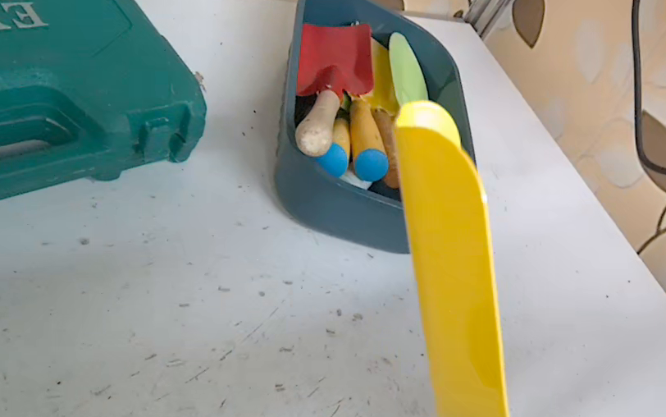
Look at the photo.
- depth of the point at <216, 381>: 34.1 cm.
- Distance (the point at <593, 268>, the point at <364, 204>): 31.1 cm.
- z offset the point at <650, 196> from the point at <237, 246>: 25.6 cm.
